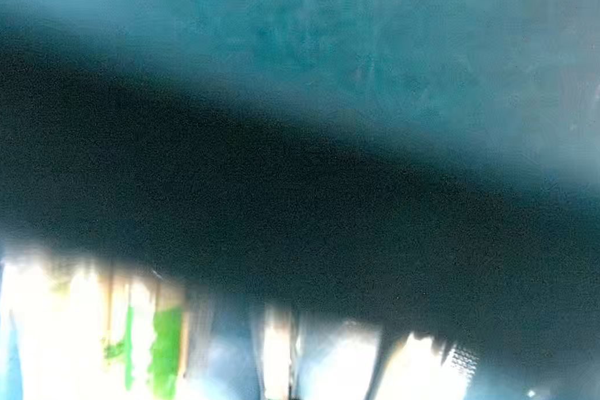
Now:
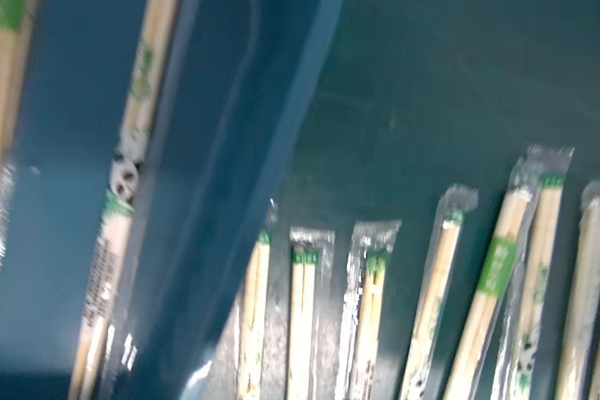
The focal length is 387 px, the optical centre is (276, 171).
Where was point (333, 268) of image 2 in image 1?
out of view
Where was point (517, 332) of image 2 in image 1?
out of view
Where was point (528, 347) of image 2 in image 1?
out of view
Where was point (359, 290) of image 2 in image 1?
out of view
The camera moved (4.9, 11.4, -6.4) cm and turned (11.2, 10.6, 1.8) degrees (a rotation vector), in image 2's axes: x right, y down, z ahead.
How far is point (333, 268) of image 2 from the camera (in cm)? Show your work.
Same point in image 1: out of view, so can't triangulate
Depth ≈ 18.1 cm
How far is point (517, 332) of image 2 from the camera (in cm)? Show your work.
Same point in image 1: out of view, so can't triangulate
Depth ≈ 19.7 cm
